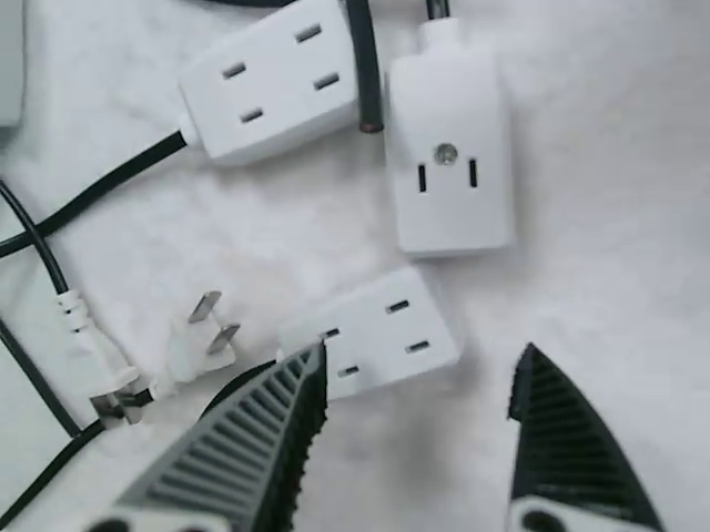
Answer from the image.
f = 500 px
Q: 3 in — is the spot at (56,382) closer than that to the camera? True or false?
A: false
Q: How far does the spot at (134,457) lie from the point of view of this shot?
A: roughly 7.6 in
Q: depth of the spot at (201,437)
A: roughly 3.8 in
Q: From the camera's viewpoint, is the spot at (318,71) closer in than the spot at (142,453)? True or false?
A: true
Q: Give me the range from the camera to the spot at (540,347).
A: roughly 5.5 in
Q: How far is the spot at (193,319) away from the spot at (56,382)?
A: roughly 3.0 in
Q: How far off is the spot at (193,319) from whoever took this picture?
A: roughly 6.3 in
